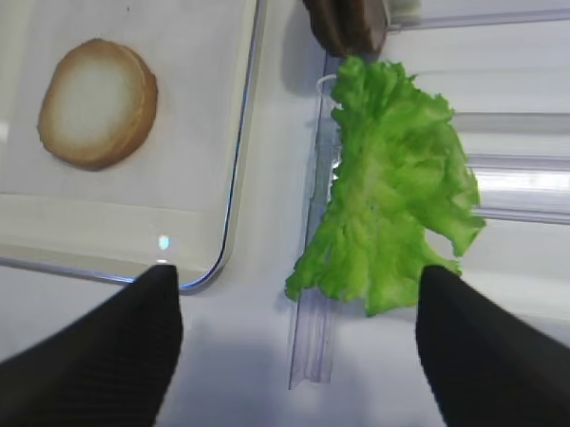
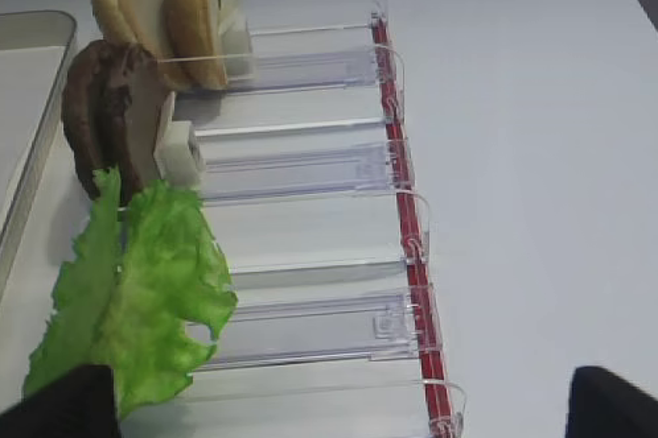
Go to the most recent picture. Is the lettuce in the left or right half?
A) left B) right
A
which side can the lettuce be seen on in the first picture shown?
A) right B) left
A
